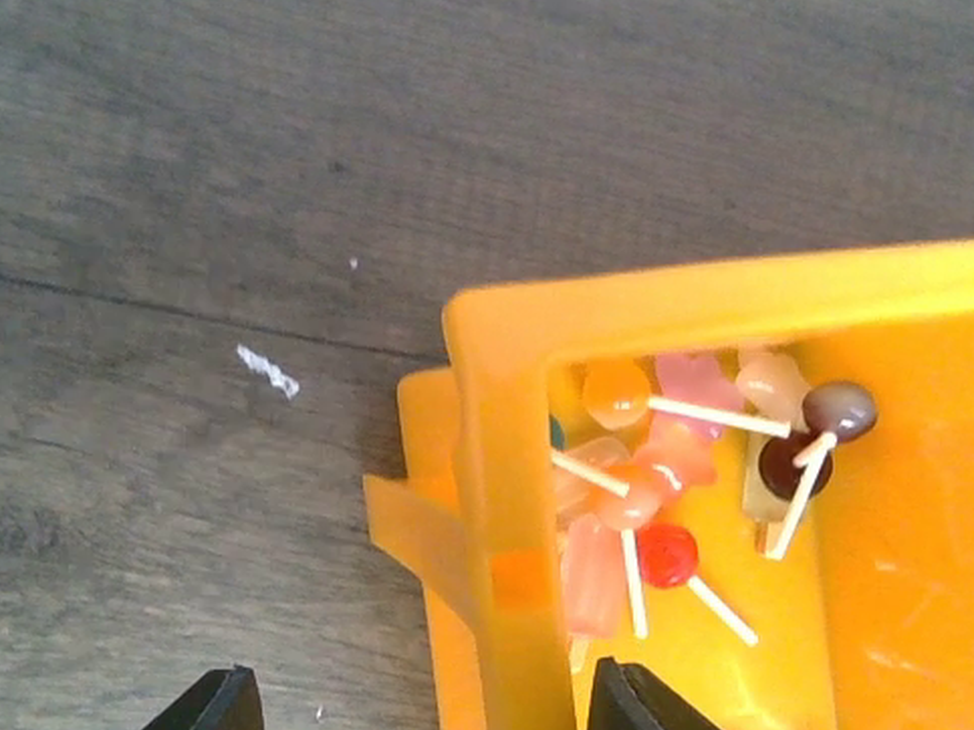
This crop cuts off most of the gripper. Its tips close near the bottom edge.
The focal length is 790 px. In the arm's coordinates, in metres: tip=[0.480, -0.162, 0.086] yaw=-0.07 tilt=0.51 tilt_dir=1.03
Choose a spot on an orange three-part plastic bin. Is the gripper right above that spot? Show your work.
Orange three-part plastic bin: pixel (902, 674)
Spot straight below the gripper: (340, 595)
Error right in the picture: about 0.122 m
Error up in the picture: about -0.021 m
Picture right, in the arm's axes = (cos(yaw), sin(yaw)) = (cos(-0.07), sin(-0.07)) = (0.998, -0.070)
Picture up, in the arm's axes = (-sin(yaw), cos(yaw)) = (0.070, 0.998)
Move = error right * picture right + error up * picture up = 0.122 * (0.998, -0.070) + (-0.021) * (0.070, 0.998) = (0.120, -0.029) m
New position = tip + move = (0.480, -0.162) + (0.120, -0.029) = (0.600, -0.191) m
Length of the move = sqrt(0.120^2 + (-0.029)^2) = 0.123 m
Lined up (within 0.02 m)? 0.123 >= 0.02, so no
